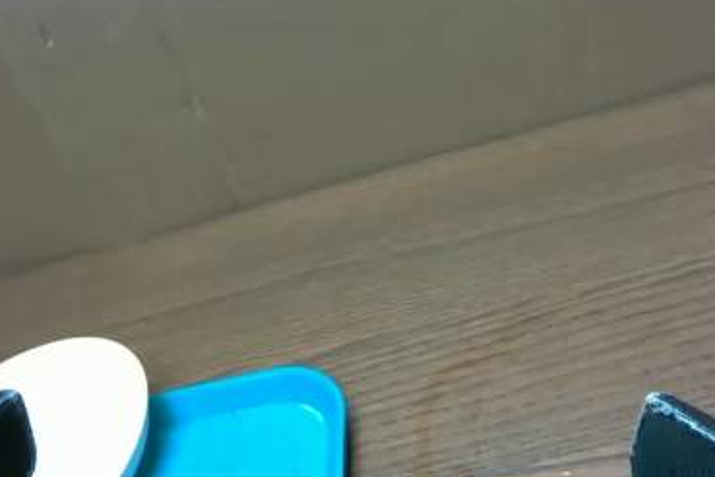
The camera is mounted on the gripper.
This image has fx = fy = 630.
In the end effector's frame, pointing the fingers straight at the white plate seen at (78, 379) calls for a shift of 17.1 cm left and 21.6 cm down.
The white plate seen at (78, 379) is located 37.8 cm from the end effector's fingertips.
